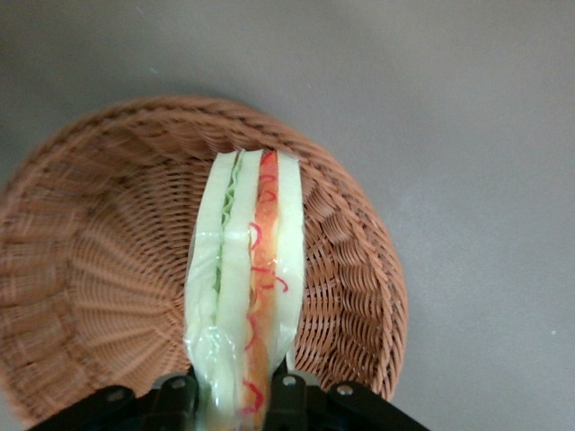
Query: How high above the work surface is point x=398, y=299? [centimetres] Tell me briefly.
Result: It's 5.3 cm up.
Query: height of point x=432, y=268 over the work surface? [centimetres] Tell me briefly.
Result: It's 0.0 cm up.
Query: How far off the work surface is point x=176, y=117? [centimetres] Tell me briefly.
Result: Its height is 5.2 cm.
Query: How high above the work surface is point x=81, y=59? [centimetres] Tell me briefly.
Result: Its height is 0.0 cm.
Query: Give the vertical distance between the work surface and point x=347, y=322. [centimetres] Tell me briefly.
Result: Its height is 1.7 cm.
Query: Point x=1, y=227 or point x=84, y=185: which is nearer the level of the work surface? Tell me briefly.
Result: It's point x=84, y=185.
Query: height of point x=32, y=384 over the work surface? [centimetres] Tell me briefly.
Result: It's 4.2 cm up.
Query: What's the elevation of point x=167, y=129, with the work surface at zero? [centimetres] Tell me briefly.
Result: Its height is 4.3 cm.
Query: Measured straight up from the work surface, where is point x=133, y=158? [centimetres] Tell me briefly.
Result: Its height is 2.6 cm.
